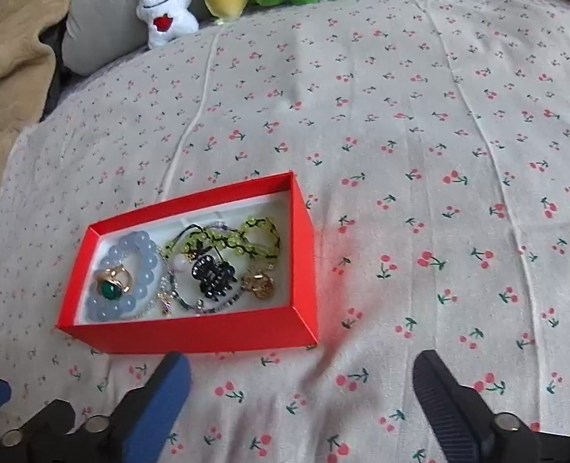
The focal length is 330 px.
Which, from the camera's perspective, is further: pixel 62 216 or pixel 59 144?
pixel 59 144

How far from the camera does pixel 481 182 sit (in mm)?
218

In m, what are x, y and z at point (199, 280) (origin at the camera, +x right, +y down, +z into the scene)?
(-0.055, 0.030, 0.205)

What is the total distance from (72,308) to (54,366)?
0.092m

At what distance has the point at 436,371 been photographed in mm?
83

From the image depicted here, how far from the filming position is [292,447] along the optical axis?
0.159m

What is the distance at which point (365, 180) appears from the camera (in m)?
0.253

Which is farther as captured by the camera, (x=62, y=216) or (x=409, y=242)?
(x=62, y=216)

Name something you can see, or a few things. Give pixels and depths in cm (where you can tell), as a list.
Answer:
- red open box (205, 336): 18.3 cm
- pale blue bead bracelet (119, 304)
- green beaded necklace (253, 231)

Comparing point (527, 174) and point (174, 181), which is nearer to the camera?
point (527, 174)

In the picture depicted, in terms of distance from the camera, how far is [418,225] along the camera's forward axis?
0.215m

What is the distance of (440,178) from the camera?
0.232 meters

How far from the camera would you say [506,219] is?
194mm

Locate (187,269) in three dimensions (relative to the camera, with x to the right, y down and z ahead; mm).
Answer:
(-65, 24, 213)

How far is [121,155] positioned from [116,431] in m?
0.391

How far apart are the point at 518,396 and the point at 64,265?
41.4 centimetres

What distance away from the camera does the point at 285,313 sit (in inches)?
6.18

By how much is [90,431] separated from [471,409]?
97 millimetres
